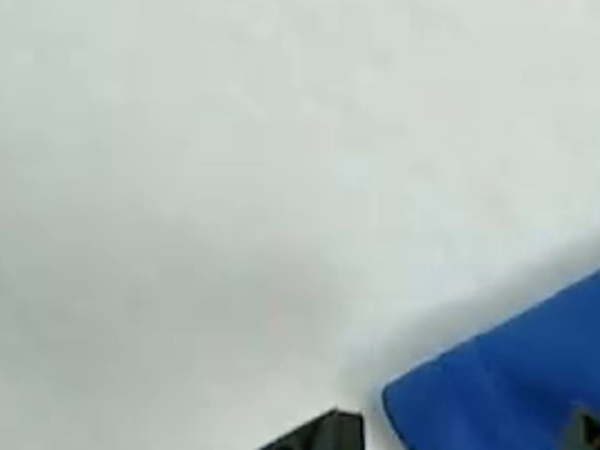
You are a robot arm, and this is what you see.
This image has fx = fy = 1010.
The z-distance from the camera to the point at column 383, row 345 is 170 millimeters.
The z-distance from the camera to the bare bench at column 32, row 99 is 170 millimeters.
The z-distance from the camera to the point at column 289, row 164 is 166 millimeters.
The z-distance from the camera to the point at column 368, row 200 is 165 millimeters.
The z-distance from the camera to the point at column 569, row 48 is 154 millimeters.
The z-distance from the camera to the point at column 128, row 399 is 180 millimeters.
